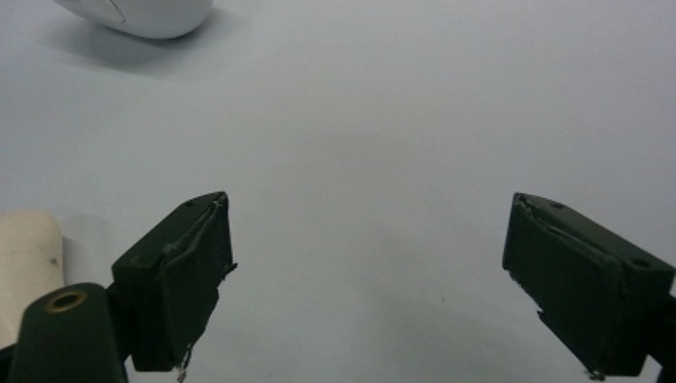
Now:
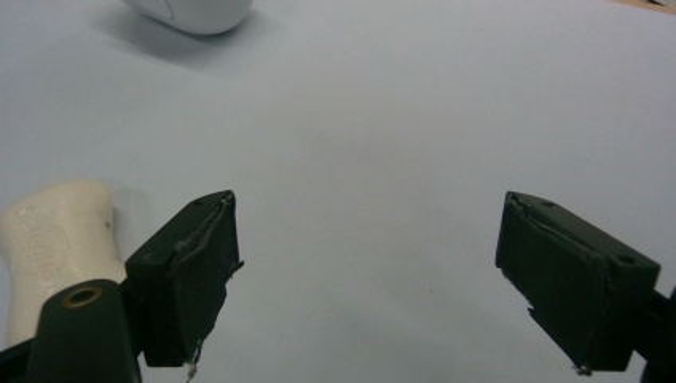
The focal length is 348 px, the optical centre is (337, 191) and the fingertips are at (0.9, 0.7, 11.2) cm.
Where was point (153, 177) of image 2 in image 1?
[113, 200]
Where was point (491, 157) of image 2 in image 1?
[495, 151]
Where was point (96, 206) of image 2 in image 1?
[38, 241]
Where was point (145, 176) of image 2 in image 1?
[104, 199]
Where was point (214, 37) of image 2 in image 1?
[175, 41]
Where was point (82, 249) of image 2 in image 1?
[16, 296]
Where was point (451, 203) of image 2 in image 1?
[453, 202]
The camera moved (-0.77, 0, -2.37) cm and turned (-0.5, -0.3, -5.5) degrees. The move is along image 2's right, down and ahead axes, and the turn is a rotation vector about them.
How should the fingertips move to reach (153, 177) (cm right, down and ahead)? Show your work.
Match in image 1: (113, 200)
Lens distortion: small
Without the rotation = (113, 200) rotated by (0.5, 0.3, 5.5) degrees = (116, 176)
Disparity in x = 116 - 153 = -37 px
Pixels from centre = 116 - 337 = -221 px
Depth = (focal length * move right - pixels from centre * move ahead) / disparity = (348 * (-0.77) - (-221) * (-2.37)) / (-37) = (-267.96 - 523.77) / (-37) = -791.73 / (-37) = 21.4 cm
Right of the camera = (x - centre x) * depth / focal length = (153 - 337) * 21.4 / 348 = -11.3 cm
Down from the camera = (y - centre y) * depth / focal length = (177 - 191) * 21.4 / 348 = -0.9 cm
From the fingertips = (right, down, depth) - fingertips = (-11.3, -0.9, 21.4) - (0.9, 0.7, 11.2) = (-12.2, -1.6, 10.2) cm
Between the fingers? no
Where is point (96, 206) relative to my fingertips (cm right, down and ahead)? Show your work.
Match in image 1: (38, 241)
Lens distortion: small
Without the rotation = (38, 241) rotated by (0.5, 0.3, 5.5) degrees = (38, 209)
Disparity in x = 38 - 96 = -58 px
Pixels from centre = 38 - 337 = -299 px
Depth = (focal length * move right - pixels from centre * move ahead) / disparity = (348 * (-0.77) - (-299) * (-2.37)) / (-58) = (-267.96 - 708.63) / (-58) = -976.59 / (-58) = 16.8 cm
Right of the camera ≈ -11.8 cm
Down from the camera ≈ 0.8 cm
From the fingertips = (right, down, depth) - fingertips = (-11.8, 0.8, 16.8) - (0.9, 0.7, 11.2) = (-12.7, 0.1, 5.6) cm
Between the fingers? no
